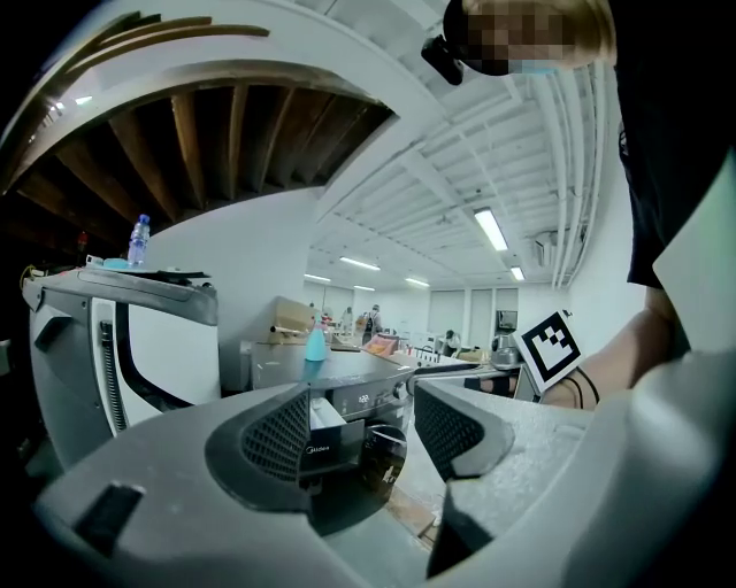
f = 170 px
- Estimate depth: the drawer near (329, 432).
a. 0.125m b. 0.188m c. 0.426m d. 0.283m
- d.
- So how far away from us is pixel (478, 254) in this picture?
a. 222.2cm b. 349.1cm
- b.
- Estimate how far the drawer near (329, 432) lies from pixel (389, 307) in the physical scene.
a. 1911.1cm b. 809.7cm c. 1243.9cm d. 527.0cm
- d.
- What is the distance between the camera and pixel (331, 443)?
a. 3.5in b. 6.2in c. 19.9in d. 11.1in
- d.
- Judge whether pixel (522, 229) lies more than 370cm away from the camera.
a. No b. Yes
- a.
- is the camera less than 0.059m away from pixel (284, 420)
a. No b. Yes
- a.
